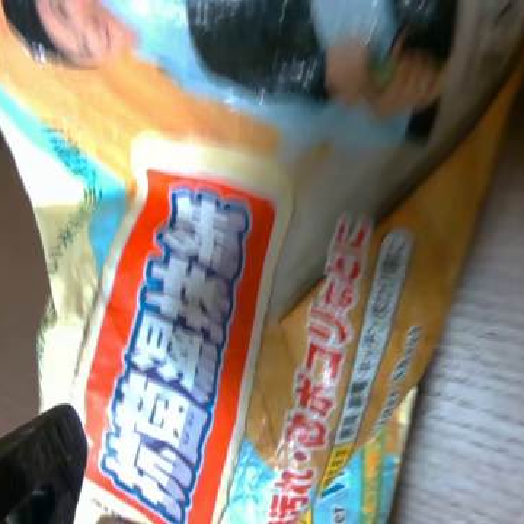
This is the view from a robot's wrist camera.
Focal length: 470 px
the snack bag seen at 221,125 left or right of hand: left
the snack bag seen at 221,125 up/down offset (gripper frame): 5.9 cm up
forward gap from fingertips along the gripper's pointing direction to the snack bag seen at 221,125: 1.0 cm
